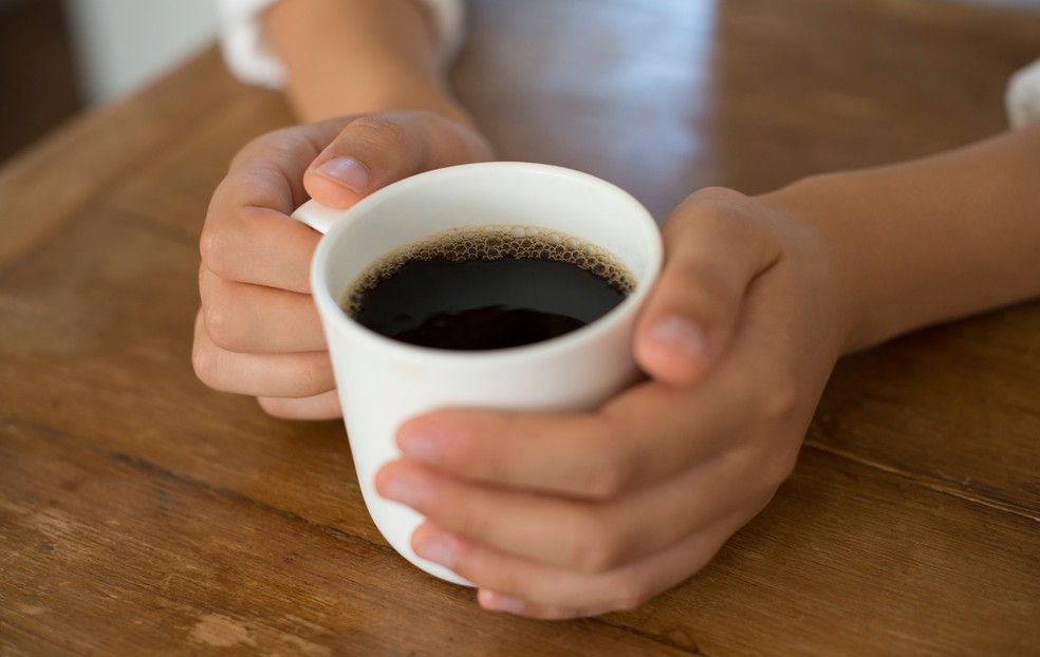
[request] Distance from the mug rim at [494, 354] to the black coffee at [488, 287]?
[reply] Approx. 64 mm
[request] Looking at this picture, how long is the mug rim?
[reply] Approx. 81 mm
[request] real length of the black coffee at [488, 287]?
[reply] Approx. 77 mm
